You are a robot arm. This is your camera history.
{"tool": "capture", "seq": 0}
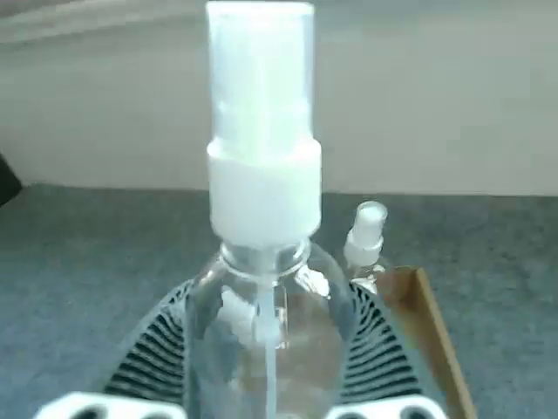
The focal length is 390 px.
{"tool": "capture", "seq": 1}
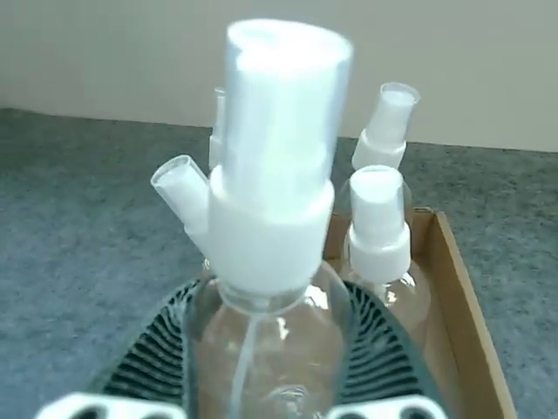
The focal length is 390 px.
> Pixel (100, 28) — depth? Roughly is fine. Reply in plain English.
The camera is 463 mm from pixel (100, 28).
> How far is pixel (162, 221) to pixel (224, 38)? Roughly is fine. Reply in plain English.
approx 204 mm
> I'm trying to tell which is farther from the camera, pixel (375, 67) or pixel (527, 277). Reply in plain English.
The more distant is pixel (375, 67).
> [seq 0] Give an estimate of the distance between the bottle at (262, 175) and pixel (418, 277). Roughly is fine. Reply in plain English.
It's about 277 mm.
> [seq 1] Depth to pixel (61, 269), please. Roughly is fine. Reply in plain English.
326 mm from the camera.
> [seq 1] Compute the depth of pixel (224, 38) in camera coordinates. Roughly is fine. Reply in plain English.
415 mm, roughly.
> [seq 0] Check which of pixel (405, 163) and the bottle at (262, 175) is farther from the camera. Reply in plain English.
Pixel (405, 163), it's more distant.
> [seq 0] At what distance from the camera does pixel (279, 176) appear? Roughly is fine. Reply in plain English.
Roughly 78 mm from the viewpoint.
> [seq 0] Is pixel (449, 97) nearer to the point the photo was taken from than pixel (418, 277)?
No
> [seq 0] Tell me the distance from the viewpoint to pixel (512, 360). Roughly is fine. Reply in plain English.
Close to 296 mm.
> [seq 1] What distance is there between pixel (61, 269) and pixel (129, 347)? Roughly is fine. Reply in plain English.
Close to 284 mm.
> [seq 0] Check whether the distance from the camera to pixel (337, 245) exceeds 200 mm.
Yes
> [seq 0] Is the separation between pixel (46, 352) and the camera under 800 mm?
Yes
